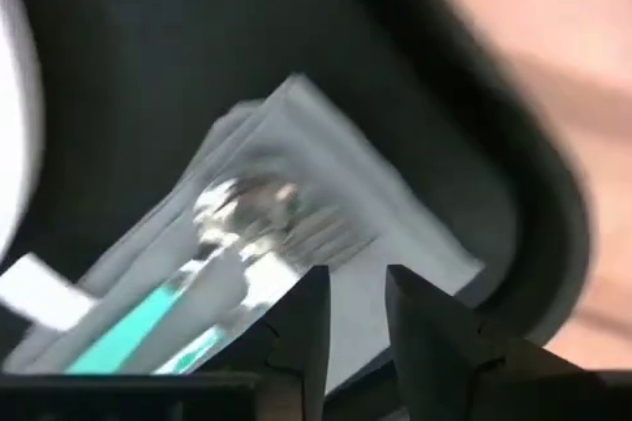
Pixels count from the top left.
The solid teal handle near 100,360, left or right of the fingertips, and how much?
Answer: left by 12.9 cm
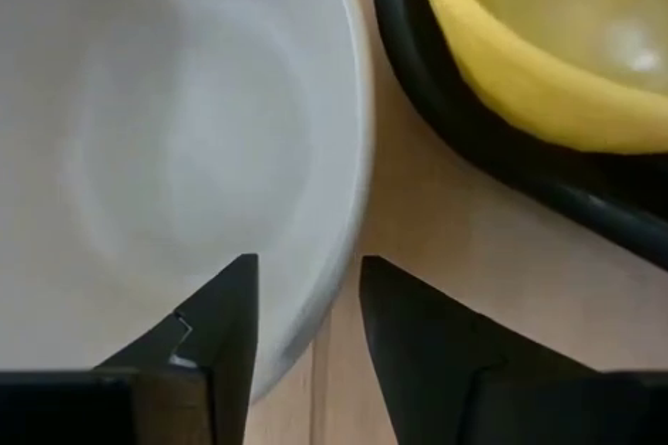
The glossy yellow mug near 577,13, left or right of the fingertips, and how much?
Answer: right by 8.4 cm
